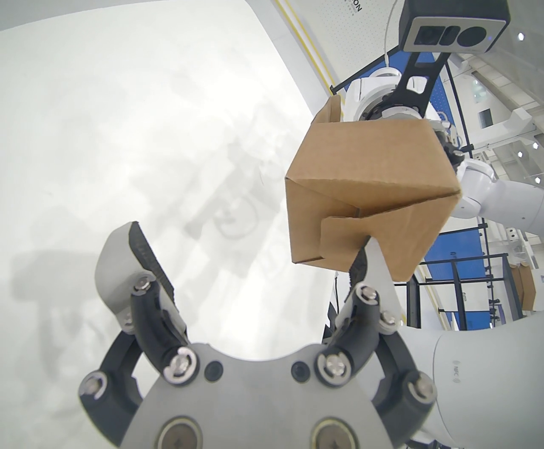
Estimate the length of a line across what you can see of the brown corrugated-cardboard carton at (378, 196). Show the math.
True size ≈ 8.2 cm
Opposite edges: (288, 171), (448, 216)
Size in pixels = √((448 − 288)² + (216 − 171)²) = 166 px
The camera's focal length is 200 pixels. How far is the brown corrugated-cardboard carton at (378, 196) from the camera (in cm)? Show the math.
Distance from the camera = focal length × true size / size in pixels = 200 × 8.2 / 166 = 9.9 cm
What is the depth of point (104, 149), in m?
0.193
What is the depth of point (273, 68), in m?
0.460
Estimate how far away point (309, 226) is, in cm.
13.1
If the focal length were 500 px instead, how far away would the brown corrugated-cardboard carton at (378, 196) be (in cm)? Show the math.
Distance from the camera = focal length × true size / size in pixels = 500 × 8.2 / 166 = 24.7 cm
